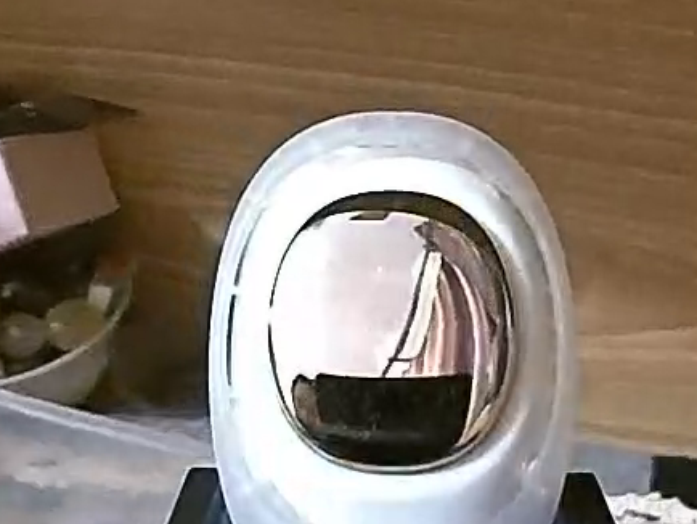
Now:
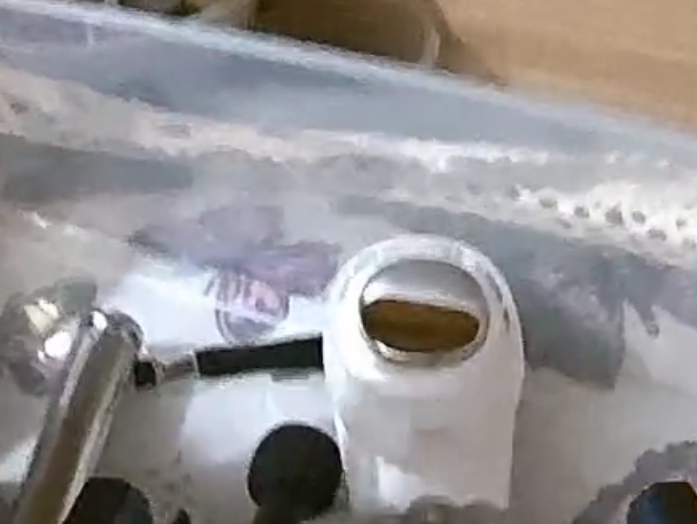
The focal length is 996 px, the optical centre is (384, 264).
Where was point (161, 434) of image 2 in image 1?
out of view
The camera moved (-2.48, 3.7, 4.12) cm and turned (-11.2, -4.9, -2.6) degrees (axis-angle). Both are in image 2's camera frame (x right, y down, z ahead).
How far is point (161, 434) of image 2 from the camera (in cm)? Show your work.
Same point in image 1: out of view, so can't triangulate
Depth by eye ~ 22.5 cm
